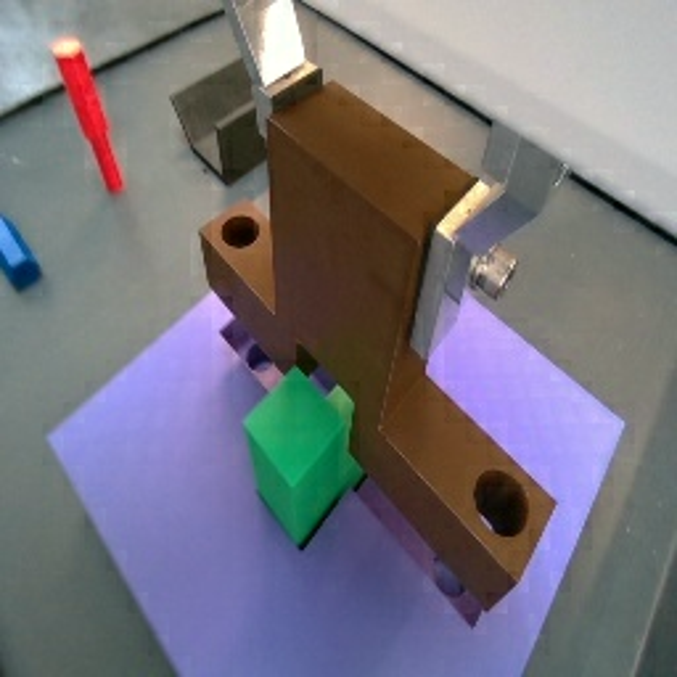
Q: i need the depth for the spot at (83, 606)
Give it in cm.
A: 23.2 centimeters
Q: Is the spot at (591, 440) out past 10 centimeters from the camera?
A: yep
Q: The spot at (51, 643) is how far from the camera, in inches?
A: 8.8 inches
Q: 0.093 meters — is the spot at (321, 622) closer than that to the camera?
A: nope
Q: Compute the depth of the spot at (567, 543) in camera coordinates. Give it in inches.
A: 8.1 inches
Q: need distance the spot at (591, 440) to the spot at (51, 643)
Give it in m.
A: 0.309 meters
